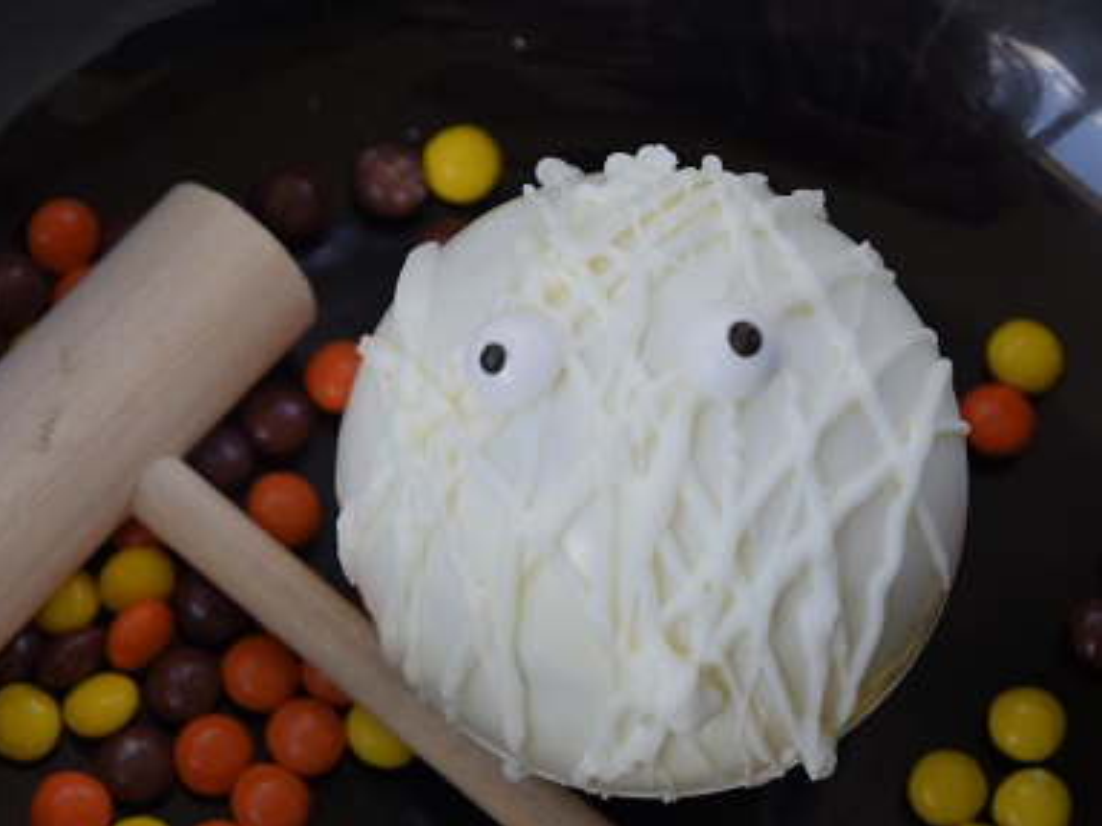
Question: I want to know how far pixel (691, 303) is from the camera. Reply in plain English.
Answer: The camera is 0.424 m from pixel (691, 303).

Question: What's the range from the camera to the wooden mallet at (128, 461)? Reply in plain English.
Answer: It's 0.481 m away.

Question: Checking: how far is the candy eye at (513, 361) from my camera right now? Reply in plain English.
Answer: 0.420 m.

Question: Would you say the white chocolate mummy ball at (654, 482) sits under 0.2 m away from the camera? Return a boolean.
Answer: false

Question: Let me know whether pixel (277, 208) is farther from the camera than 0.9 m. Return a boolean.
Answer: false

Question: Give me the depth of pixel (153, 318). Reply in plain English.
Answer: The camera is 0.483 m from pixel (153, 318).

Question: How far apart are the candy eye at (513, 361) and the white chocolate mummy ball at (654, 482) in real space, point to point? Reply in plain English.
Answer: I get 0.022 m.

